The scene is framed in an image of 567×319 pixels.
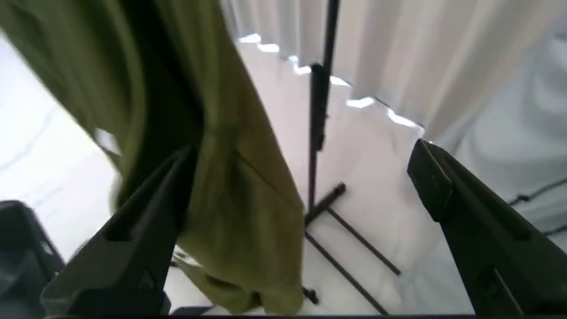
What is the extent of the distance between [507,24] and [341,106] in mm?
782

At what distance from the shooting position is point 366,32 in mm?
1197

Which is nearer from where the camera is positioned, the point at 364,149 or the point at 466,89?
the point at 466,89

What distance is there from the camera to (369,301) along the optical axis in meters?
1.006

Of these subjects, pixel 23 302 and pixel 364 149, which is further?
pixel 364 149

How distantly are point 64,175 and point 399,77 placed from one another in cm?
164.4

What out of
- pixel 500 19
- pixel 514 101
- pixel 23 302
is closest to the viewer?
pixel 23 302

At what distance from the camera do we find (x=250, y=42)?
1850 mm

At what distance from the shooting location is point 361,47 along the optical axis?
1259 millimetres

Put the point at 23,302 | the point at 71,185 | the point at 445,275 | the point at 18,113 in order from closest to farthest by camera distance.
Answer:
the point at 23,302
the point at 445,275
the point at 71,185
the point at 18,113

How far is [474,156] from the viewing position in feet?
1.526

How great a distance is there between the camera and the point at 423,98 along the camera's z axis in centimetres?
126.0

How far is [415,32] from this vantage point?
1.112 m

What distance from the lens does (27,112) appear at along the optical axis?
1590 mm

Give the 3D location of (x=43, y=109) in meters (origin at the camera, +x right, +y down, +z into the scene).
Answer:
(-1.350, -0.279, 1.596)

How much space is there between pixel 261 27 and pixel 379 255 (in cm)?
140.3

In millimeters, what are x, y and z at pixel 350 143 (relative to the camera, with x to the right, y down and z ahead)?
(326, -72, 1387)

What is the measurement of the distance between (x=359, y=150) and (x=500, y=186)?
3.194ft

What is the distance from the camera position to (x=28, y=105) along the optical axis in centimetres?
162.1

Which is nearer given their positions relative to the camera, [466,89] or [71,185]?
[466,89]

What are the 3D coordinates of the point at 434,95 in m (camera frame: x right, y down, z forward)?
(0.645, -0.271, 1.214)

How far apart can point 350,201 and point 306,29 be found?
35.64 inches

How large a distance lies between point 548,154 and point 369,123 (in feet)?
3.730
